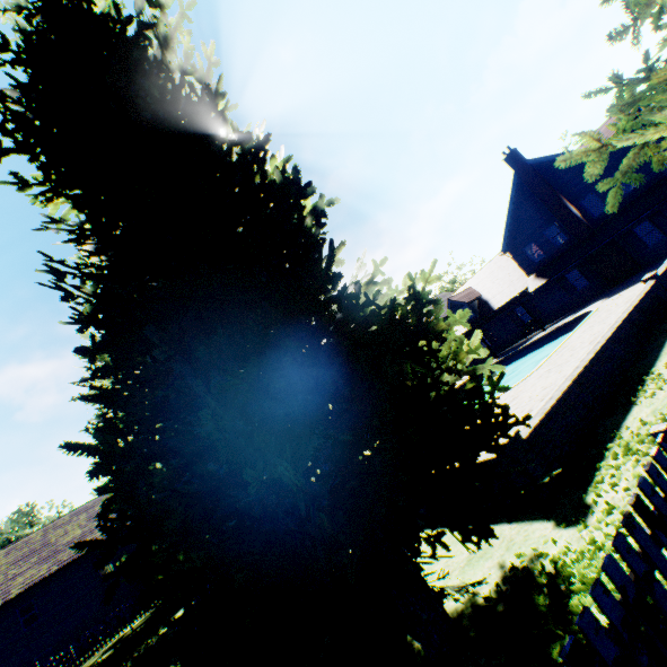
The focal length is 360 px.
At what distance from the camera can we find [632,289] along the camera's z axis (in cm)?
1882

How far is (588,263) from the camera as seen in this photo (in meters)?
25.3

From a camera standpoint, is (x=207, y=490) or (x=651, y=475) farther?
(x=207, y=490)

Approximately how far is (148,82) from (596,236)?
2822cm

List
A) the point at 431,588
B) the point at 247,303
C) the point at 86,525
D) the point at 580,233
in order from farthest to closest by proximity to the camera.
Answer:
the point at 86,525
the point at 580,233
the point at 431,588
the point at 247,303

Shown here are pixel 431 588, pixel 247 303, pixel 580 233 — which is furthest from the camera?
pixel 580 233

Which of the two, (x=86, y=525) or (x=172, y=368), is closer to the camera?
(x=172, y=368)

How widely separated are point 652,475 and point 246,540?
11.3ft

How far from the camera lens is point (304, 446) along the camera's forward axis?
11.2 feet

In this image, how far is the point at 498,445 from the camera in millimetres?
3730

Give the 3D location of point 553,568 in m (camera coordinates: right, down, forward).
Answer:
(2.66, 2.84, 4.40)

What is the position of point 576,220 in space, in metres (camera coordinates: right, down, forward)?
(16.92, -7.89, 24.88)

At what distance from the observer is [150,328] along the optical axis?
269 centimetres

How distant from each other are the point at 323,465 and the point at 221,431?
180 centimetres

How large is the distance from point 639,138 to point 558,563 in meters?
4.92

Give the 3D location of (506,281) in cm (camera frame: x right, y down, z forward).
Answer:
(1556, -470, 3238)

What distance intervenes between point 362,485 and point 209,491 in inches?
57.5

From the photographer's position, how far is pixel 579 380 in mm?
7832

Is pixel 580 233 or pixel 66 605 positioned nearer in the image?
pixel 580 233

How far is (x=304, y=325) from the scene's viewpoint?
4.41m

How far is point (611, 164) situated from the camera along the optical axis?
2284 cm

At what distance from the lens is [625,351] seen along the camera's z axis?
922 centimetres

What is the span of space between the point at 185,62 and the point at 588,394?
981cm
